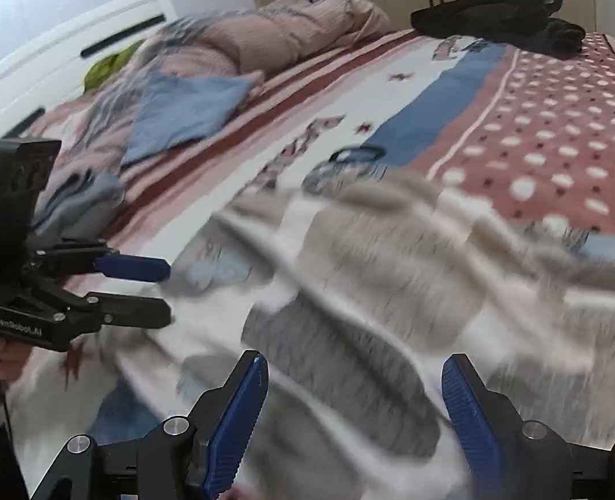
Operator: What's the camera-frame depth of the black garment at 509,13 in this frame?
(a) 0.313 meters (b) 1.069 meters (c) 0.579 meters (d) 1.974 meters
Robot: (c) 0.579 meters
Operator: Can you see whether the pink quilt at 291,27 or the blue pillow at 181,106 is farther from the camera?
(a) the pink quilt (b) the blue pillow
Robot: (a) the pink quilt
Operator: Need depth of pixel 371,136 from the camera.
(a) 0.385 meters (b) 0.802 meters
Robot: (a) 0.385 meters
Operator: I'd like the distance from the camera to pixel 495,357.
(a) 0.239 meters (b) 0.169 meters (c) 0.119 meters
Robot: (c) 0.119 meters
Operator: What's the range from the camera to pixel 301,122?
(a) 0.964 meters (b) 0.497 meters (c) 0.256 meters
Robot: (b) 0.497 meters
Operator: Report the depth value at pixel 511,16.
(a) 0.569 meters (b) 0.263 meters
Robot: (a) 0.569 meters
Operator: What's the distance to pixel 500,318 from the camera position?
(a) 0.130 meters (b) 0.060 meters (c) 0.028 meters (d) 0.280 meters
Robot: (a) 0.130 meters
